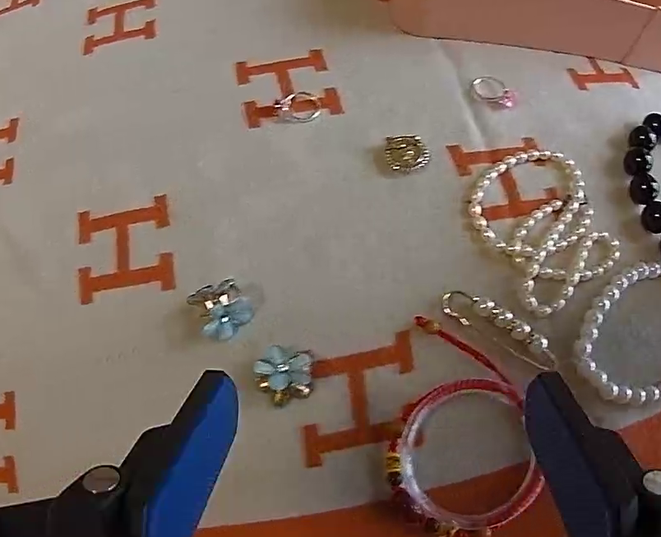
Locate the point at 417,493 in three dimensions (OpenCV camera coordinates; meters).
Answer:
(0.030, 0.082, 0.169)

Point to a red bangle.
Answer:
(465,459)

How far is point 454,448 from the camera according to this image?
0.179m

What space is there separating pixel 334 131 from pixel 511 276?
103 millimetres

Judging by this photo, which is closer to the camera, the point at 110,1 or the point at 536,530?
the point at 536,530

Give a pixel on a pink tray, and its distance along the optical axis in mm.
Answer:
(552, 27), 228 mm

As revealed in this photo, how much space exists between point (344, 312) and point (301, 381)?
3.4cm

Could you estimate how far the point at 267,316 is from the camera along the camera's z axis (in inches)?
7.78

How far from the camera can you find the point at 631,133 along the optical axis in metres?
0.218

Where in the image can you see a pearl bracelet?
(646, 331)

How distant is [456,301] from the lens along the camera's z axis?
0.198 meters

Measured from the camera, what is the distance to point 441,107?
0.757ft

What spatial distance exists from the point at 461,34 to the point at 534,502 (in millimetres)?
228

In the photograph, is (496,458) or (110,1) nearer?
(496,458)

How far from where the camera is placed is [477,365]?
0.621 ft

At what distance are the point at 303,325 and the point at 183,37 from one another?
173 mm

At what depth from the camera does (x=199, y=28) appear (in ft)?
0.825

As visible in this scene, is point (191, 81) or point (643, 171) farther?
point (191, 81)

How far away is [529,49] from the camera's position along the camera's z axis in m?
0.245

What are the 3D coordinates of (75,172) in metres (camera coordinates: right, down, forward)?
(-0.125, -0.045, 0.222)
